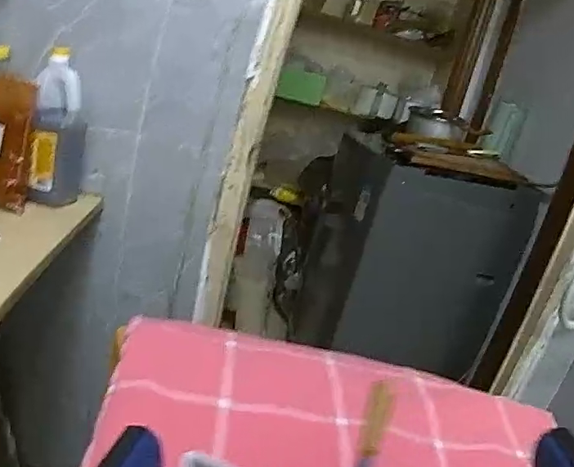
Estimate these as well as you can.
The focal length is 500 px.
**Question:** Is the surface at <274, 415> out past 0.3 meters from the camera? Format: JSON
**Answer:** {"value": true}

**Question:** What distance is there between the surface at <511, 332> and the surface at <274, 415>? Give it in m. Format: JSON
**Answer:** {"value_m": 0.86}

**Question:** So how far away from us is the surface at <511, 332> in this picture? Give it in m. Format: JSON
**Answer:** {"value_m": 1.08}

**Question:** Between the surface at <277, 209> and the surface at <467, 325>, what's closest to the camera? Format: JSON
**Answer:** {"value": "surface at <467, 325>"}

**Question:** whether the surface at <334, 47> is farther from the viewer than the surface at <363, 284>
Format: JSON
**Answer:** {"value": true}

